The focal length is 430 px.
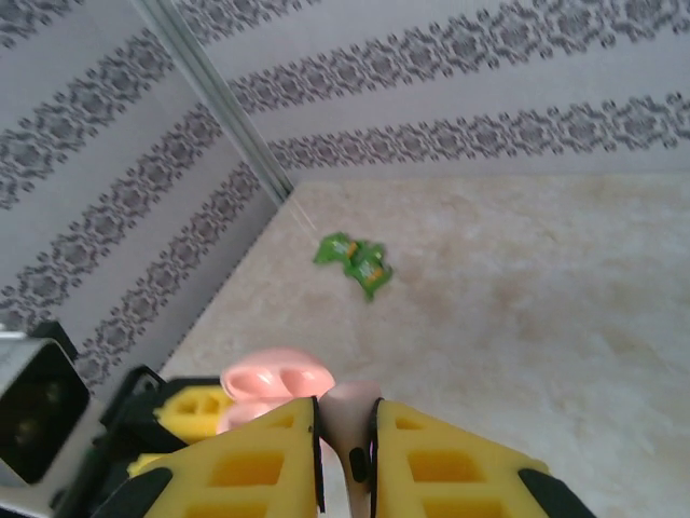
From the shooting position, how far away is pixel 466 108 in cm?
57.5

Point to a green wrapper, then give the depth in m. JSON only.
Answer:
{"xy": [356, 259], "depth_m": 0.632}

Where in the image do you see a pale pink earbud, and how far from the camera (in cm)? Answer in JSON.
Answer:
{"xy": [347, 416], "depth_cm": 9.0}

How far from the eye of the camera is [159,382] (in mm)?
235

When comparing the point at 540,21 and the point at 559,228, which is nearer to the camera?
the point at 540,21

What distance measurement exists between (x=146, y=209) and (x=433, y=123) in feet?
1.575

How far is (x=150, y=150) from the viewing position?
0.693m

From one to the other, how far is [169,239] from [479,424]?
1.896 feet

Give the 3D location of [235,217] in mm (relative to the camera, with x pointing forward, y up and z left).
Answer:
(841, 91, 217)

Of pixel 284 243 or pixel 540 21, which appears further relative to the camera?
pixel 284 243

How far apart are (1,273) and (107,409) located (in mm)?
480

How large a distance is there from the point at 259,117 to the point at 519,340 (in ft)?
1.971

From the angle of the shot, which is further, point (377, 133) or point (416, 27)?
point (377, 133)

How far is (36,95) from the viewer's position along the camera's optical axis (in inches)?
22.17

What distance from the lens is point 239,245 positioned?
0.856 metres

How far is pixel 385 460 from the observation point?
0.218 feet

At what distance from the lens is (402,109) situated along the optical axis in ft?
2.057

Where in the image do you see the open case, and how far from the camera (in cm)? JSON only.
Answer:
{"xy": [278, 380], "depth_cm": 17.2}

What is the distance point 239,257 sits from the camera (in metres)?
0.859

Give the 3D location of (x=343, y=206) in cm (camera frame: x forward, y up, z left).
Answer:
(76.2, 10.2, 0.3)
